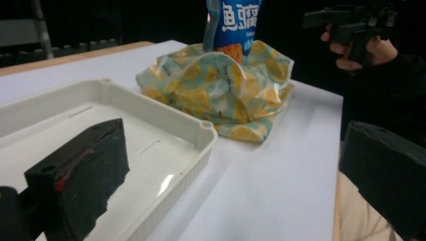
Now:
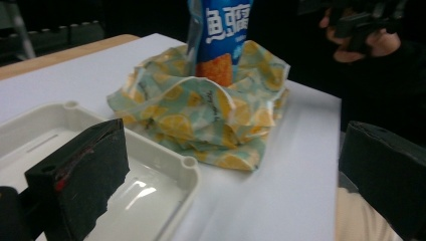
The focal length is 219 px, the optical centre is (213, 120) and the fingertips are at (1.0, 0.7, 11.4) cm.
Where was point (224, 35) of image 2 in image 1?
[236, 27]
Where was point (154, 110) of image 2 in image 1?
[176, 86]
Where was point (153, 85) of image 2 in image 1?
[175, 66]
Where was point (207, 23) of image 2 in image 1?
[223, 14]
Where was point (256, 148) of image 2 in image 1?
[264, 123]
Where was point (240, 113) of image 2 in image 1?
[250, 86]
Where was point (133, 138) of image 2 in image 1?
[157, 106]
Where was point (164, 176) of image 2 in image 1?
[182, 141]
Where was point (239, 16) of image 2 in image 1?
[249, 14]
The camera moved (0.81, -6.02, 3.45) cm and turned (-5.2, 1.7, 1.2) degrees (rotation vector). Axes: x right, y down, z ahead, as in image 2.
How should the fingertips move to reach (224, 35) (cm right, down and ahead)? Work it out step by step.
In image 1: (236, 27)
Lens distortion: small
Without the rotation = (236, 27) rotated by (5.2, -1.7, -1.2) degrees = (228, 2)
Shift in y = 2 − 35 = -33 px
Pixels from centre = 2 − 120 = -118 px
Depth = (focal length × move down − pixels from centre × move ahead) ÷ shift = (219 × (-6.02) − (-118) × 3.45) ÷ (-33) = (-1318.38 − (-407.1)) ÷ (-33) = -911.28 ÷ (-33) = 27.6 cm
Right of the camera = (x − centre x) × depth ÷ focal length = (224 − 213) × 27.6 ÷ 219 = 1.4 cm
Down from the camera = (y − centre y) × depth ÷ focal length = (35 − 120) × 27.6 ÷ 219 = -10.7 cm
From the fingertips = (right, down, depth) − fingertips = (1.4, -10.7, 27.6) − (1.0, 0.7, 11.4) = (0.4, -11.4, 16.2) cm
Between the fingers? no
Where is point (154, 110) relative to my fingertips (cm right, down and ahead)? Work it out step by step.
In image 1: (176, 86)
Lens distortion: small
Without the rotation = (176, 86) rotated by (5.2, -1.7, -1.2) degrees = (168, 66)
Shift in y = 66 − 110 = -44 px
Pixels from centre = 66 − 120 = -54 px
Depth = (focal length × move down − pixels from centre × move ahead) ÷ shift = (219 × (-6.02) − (-54) × 3.45) ÷ (-44) = (-1318.38 − (-186.3)) ÷ (-44) = -1132.08 ÷ (-44) = 25.7 cm
Right of the camera = (x − centre x) × depth ÷ focal length = (154 − 213) × 25.7 ÷ 219 = -6.9 cm
Down from the camera = (y − centre y) × depth ÷ focal length = (110 − 120) × 25.7 ÷ 219 = -1.2 cm
From the fingertips = (right, down, depth) − fingertips = (-6.9, -1.2, 25.7) − (1.0, 0.7, 11.4) = (-7.9, -1.9, 14.3) cm
Between the fingers? no
